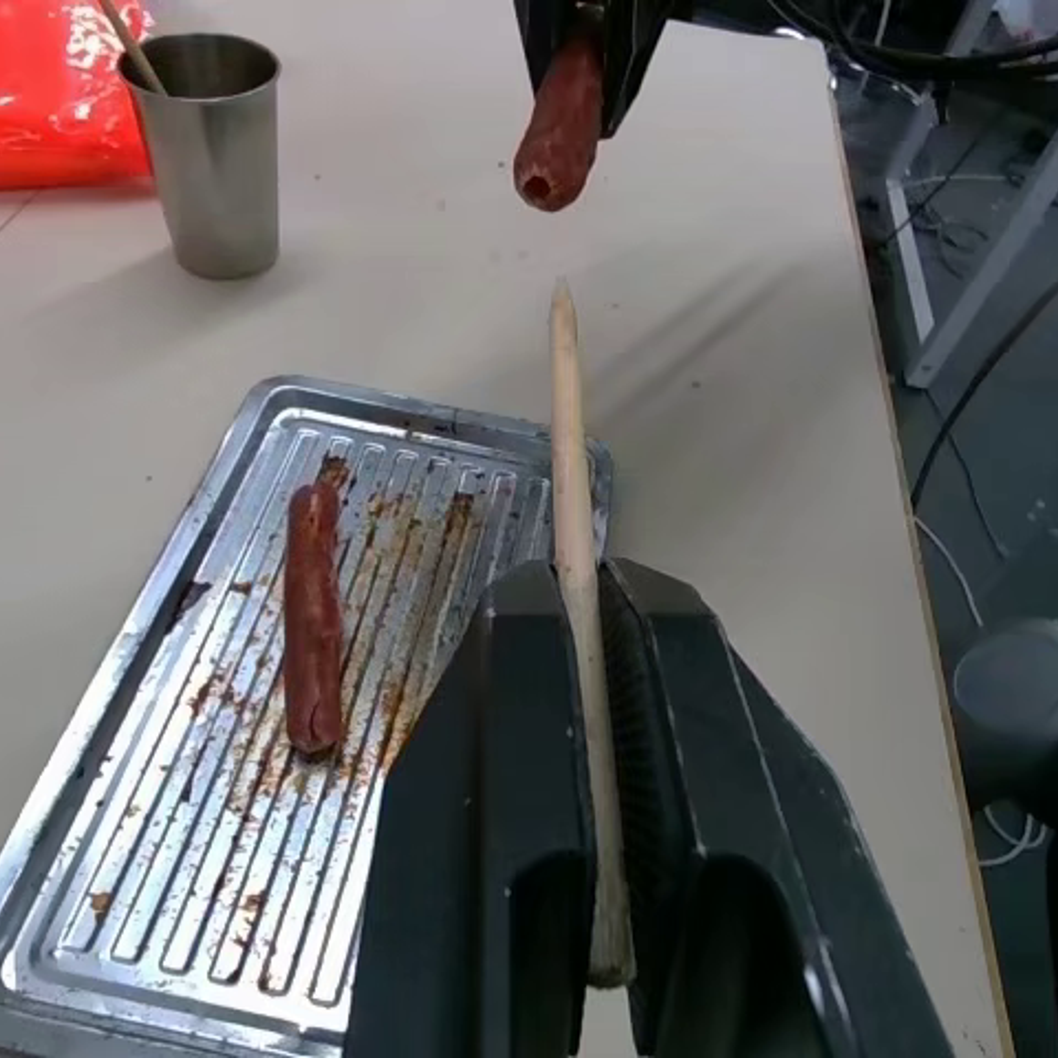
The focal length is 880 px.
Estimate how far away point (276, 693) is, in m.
0.268
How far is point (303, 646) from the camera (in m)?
0.268
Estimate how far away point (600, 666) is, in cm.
8.3
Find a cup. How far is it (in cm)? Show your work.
Location: (214, 153)
Opposite edges: (150, 156), (276, 156)
Apparent size = 276 − 150 = 126 px
Actual size ≈ 5.1 cm
Depth = focal length × actual size ÷ apparent size = 880 × 5.1 ÷ 126 = 35.6 cm
